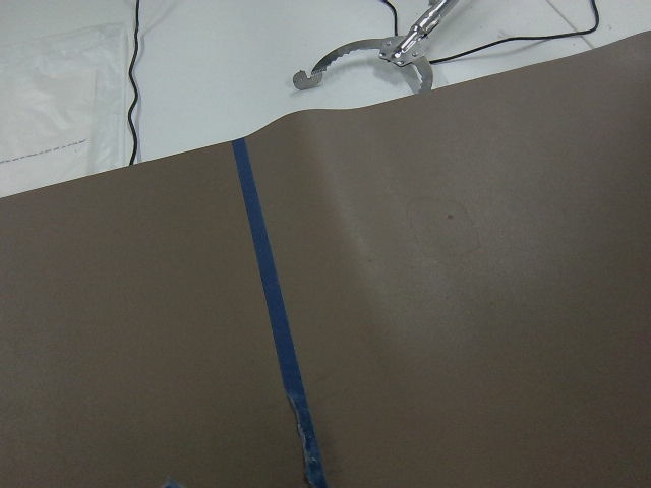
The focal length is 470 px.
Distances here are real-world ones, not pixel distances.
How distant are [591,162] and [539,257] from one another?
88 mm

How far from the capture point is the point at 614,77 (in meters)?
0.36

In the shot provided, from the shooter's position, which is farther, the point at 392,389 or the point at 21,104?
the point at 21,104

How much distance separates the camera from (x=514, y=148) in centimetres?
32.8

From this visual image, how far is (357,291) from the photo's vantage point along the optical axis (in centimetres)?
27.9

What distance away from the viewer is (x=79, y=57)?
0.61 m

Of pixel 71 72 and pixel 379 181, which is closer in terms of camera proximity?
pixel 379 181

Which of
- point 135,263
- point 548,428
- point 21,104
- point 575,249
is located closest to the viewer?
point 548,428

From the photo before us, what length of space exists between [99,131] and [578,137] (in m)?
0.48

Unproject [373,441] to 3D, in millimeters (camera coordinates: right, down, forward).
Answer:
(24, 97, 235)

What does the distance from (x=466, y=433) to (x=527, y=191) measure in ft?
0.53

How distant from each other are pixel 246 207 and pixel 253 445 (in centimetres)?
15.2

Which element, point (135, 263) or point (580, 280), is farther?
point (135, 263)

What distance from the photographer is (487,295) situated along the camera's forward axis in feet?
0.89

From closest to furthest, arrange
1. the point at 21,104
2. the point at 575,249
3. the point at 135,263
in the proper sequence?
the point at 575,249 → the point at 135,263 → the point at 21,104

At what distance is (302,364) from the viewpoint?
259 millimetres

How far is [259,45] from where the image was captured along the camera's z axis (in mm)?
593

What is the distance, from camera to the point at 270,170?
336 mm

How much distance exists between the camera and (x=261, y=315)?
27.7 centimetres

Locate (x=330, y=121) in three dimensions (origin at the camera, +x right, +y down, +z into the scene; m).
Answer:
(0.003, -0.094, 0.355)

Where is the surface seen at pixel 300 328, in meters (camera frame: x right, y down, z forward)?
(-0.015, 0.047, 0.270)

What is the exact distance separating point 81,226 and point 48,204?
1.48 inches
